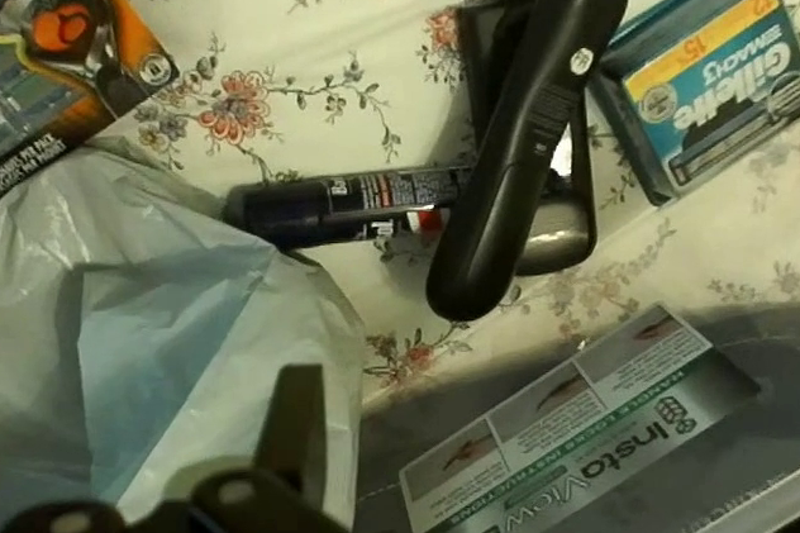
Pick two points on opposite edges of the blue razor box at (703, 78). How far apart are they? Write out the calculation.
Real size ≈ 9.0 cm
Edge pixels: (655, 5), (749, 149)
Size in pixels = sqrt((749 - 655)^2 + (149 - 5)^2) = 172 px
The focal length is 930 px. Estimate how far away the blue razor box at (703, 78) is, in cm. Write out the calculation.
Depth = focal length * real size / size in pixels = 930 * 9.0 / 172 = 48.7 cm
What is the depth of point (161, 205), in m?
0.430
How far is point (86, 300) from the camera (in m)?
0.419
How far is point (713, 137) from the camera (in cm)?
48.4
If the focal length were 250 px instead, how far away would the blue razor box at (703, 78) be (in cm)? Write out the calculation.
Depth = focal length * real size / size in pixels = 250 * 9.0 / 172 = 13.1 cm
